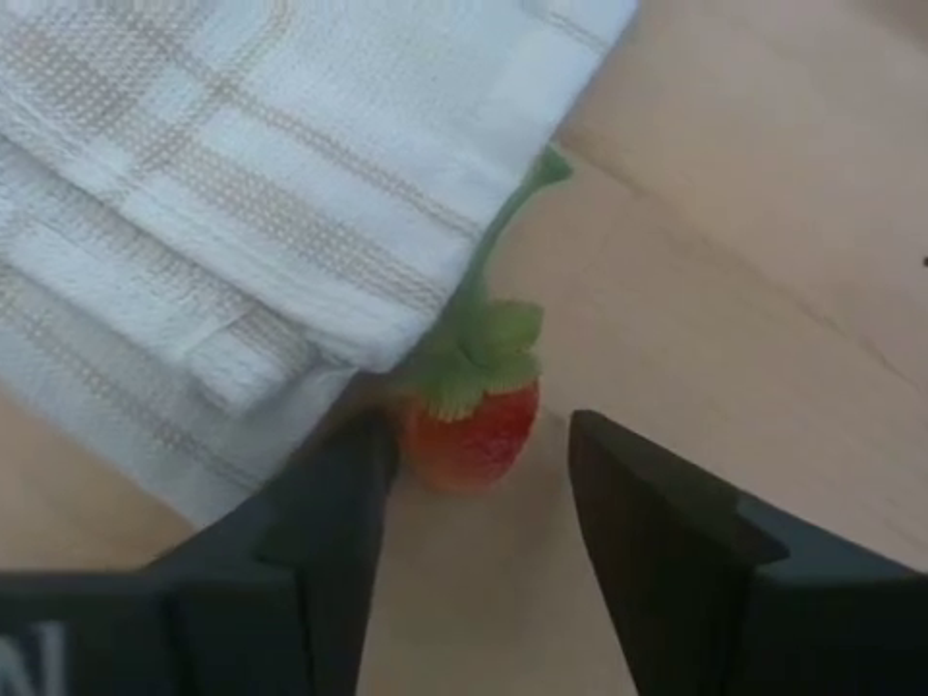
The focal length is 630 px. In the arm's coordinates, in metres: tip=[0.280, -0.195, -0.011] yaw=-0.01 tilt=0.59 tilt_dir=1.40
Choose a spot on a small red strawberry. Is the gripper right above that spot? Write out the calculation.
Small red strawberry: pixel (468, 435)
Where the gripper would land: (476, 452)
Offset right in the picture ≈ -0.004 m
Offset up in the picture ≈ 0.002 m
Picture right, in the arm's axes = (cos(yaw), sin(yaw)) = (cos(-0.01), sin(-0.01)) = (1.000, -0.010)
Picture up, in the arm's axes = (-sin(yaw), cos(yaw)) = (0.010, 1.000)
Move = offset right * picture right + offset up * picture up = -0.004 * (1.000, -0.010) + 0.002 * (0.010, 1.000) = (-0.004, 0.002) m
Target = tip + move = (0.280, -0.195) + (-0.004, 0.002) = (0.276, -0.193) m
Distance to move = sqrt((-0.004)^2 + 0.002^2) = 0.004 m
Lined up (within 0.02 m)? 0.004 < 0.02, so yes
